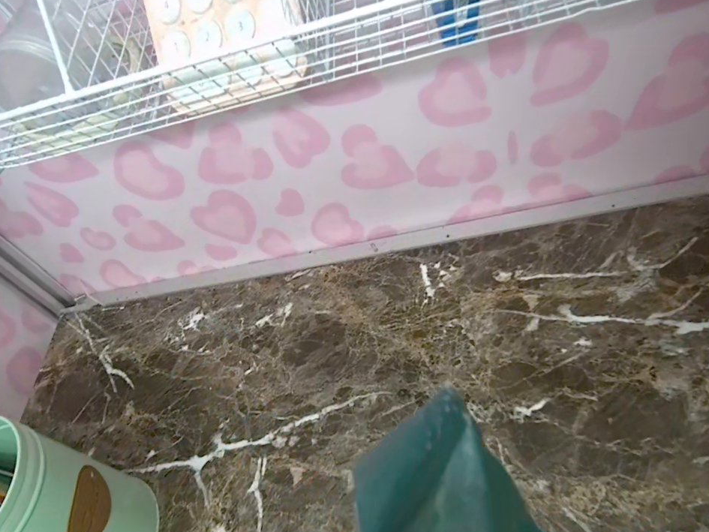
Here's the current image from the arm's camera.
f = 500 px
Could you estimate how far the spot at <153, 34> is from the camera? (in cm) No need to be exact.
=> It's roughly 29 centimetres from the lens.
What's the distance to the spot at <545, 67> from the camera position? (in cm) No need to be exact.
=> Its depth is about 44 centimetres.
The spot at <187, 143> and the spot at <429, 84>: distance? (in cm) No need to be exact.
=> 24 centimetres
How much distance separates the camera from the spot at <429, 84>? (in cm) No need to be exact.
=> Roughly 46 centimetres.
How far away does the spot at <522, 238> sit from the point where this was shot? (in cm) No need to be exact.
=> Estimated at 50 centimetres.
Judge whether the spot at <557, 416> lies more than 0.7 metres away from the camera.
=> Nope
